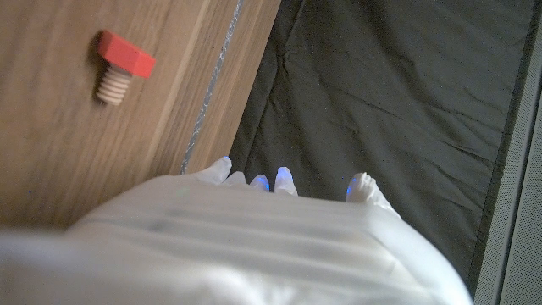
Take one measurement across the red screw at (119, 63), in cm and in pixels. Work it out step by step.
True span ≈ 3.5 cm
Edge pixels: (98, 98), (131, 44)
Apparent span = sqrt((131 - 98)^2 + (98 - 44)^2) = 63 px
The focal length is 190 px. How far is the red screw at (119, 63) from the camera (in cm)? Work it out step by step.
Distance from the camera = focal length * true span / apparent span = 190 * 3.5 / 63 = 10.6 cm
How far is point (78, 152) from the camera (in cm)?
10.9
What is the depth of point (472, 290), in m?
0.555
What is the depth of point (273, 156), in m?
0.526
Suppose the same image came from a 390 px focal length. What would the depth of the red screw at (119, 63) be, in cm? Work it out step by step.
Distance from the camera = focal length * true span / apparent span = 390 * 3.5 / 63 = 21.7 cm
